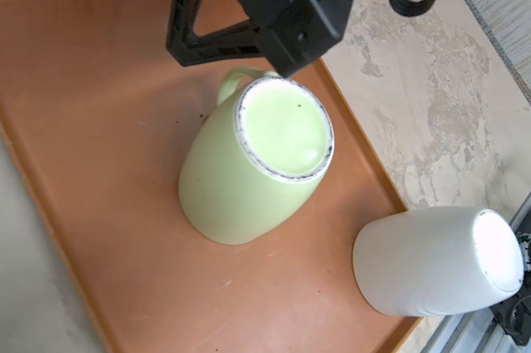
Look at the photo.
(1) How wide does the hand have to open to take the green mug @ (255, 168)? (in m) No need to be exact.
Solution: Around 0.07 m across.
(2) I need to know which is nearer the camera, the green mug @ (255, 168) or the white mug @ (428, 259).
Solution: It looks like the green mug is nearer.
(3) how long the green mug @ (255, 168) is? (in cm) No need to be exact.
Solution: Roughly 11 cm.
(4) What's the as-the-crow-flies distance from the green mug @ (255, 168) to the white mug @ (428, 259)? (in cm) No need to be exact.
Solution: roughly 14 cm
